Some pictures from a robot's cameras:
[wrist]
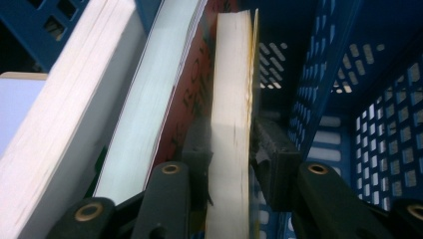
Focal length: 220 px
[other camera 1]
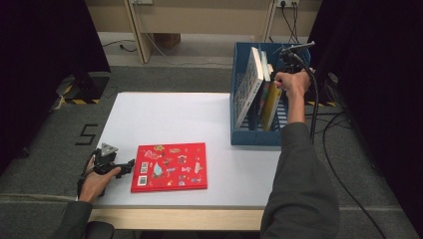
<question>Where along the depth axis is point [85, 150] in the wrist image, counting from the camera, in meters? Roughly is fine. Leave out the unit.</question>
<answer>0.07</answer>
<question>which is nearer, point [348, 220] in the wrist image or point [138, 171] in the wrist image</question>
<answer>point [348, 220] in the wrist image</answer>
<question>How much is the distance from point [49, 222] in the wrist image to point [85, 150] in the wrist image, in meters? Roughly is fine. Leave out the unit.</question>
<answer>0.02</answer>
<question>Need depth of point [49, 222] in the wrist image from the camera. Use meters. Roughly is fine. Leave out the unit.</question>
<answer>0.06</answer>
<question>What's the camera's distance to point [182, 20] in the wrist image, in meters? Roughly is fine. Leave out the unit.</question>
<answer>0.09</answer>
